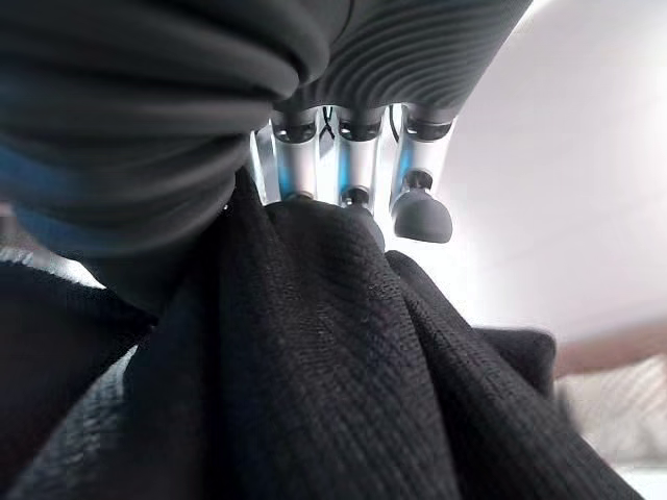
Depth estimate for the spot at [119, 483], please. ~5 centimeters.
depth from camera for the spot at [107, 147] ~5 centimeters.
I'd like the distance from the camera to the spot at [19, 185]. ~5 centimeters.
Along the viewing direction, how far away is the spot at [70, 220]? ~5 centimeters.
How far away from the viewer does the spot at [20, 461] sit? ~6 centimeters.
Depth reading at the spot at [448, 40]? ~7 centimeters.
